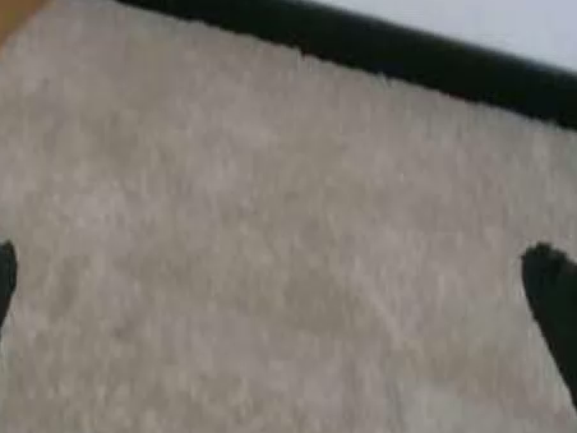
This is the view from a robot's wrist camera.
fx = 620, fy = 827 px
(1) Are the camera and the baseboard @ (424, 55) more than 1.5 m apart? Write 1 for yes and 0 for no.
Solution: 0
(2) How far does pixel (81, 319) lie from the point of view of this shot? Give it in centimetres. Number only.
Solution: 42.0
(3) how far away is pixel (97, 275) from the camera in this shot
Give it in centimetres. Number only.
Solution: 45.0
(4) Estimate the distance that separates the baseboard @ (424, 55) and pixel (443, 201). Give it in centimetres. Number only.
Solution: 18.1
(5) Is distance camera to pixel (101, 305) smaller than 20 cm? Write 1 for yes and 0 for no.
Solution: 0
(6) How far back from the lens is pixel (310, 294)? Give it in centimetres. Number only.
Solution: 48.1
